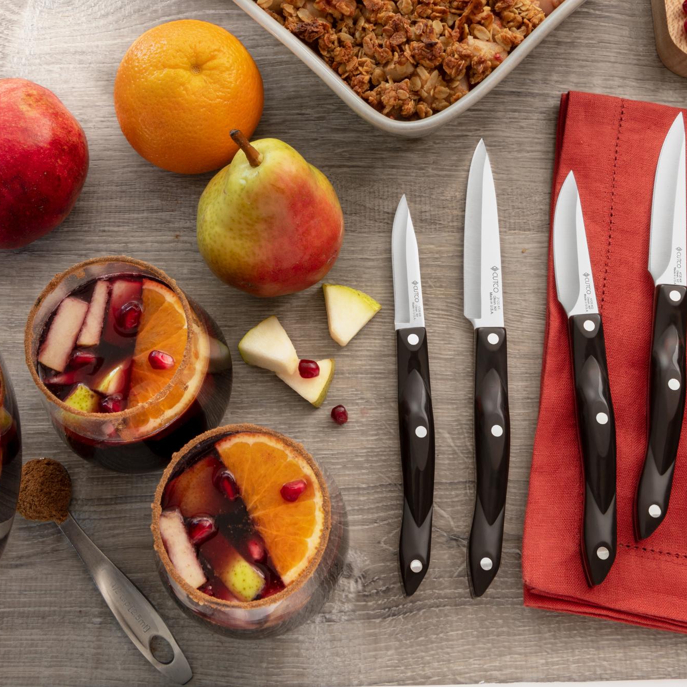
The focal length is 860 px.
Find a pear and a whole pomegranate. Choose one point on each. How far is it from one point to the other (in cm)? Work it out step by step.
Pear: at (269, 221), depth ≈ 37.7 cm
Whole pomegranate: at (0, 163), depth ≈ 39.0 cm
Difference across the image ≈ 12.7 cm
Depth difference = 39.0 − 37.7 = 1.3 cm
Straight-line distance = √(difference across the image² + depth difference²) = √(12.7² + 1.3²) = 12.8 cm
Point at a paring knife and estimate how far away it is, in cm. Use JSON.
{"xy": [487, 369], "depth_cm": 41.9}
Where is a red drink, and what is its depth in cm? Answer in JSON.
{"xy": [125, 363], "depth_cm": 36.1}
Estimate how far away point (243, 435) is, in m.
0.35
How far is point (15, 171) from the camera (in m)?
0.39
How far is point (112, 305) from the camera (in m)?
0.37
